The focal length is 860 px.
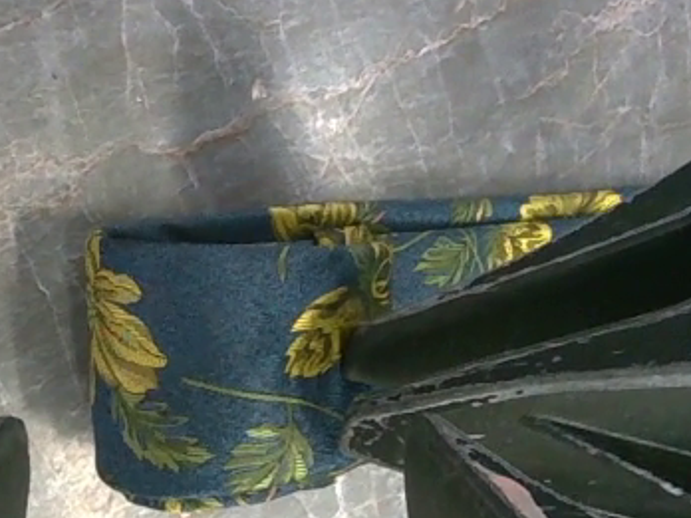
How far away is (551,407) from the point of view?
15.6 cm

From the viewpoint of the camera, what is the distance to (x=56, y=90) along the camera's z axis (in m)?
0.180

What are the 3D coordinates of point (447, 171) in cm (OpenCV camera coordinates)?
(2.7, -2.4, 24.8)

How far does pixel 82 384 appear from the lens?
0.628 ft

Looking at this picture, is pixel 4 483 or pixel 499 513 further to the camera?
pixel 4 483

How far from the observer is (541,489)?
10.9 centimetres

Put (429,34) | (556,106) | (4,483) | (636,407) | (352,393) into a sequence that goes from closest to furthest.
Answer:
(4,483)
(636,407)
(352,393)
(429,34)
(556,106)

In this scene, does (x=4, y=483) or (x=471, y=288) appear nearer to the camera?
(x=4, y=483)

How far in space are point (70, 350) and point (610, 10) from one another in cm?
19.2

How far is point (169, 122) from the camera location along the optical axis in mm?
197

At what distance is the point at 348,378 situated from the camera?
174 mm

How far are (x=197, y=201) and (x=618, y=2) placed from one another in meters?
0.153

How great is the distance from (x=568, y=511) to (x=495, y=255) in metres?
0.151

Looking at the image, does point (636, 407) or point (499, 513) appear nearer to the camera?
point (499, 513)

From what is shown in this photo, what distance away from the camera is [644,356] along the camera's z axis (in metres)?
0.141

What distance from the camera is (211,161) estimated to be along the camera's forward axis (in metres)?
0.204

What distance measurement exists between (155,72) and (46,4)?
1.10 inches

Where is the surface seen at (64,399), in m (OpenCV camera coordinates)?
(-0.065, 0.032, 0.189)

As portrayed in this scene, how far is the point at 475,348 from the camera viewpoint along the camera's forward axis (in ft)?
0.558

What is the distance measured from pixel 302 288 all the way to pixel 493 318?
1.44 inches

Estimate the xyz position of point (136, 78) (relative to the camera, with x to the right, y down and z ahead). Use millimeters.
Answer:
(-47, -40, 191)

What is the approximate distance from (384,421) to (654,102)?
0.180 metres

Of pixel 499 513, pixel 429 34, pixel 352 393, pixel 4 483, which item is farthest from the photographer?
pixel 429 34
